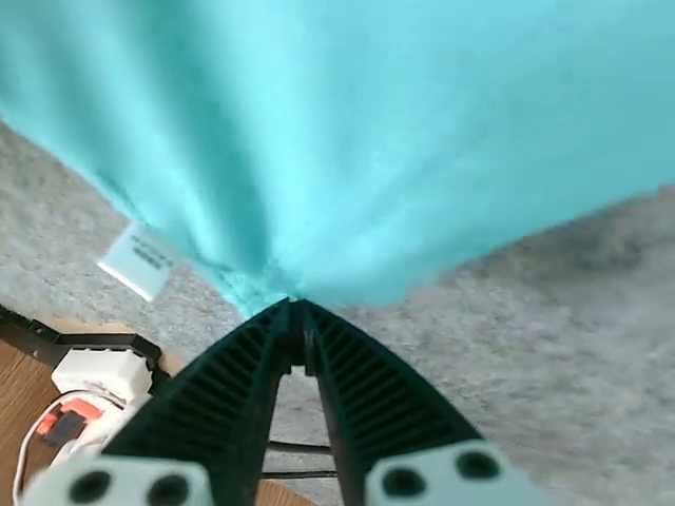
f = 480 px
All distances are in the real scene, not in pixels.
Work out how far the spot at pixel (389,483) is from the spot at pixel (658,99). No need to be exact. The distance is about 3 inches.
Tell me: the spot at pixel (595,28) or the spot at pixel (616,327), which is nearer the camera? I'd say the spot at pixel (595,28).
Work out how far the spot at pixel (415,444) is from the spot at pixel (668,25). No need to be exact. About 3 inches, straight-line.
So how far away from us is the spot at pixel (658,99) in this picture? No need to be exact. 3 inches.
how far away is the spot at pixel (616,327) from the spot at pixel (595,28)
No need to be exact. Straight line: 3 inches.
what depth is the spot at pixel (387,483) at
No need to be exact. I'd say 3 inches.
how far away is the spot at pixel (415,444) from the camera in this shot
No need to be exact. 3 inches, roughly.
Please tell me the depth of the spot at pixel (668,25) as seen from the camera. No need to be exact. It's roughly 3 inches from the lens.
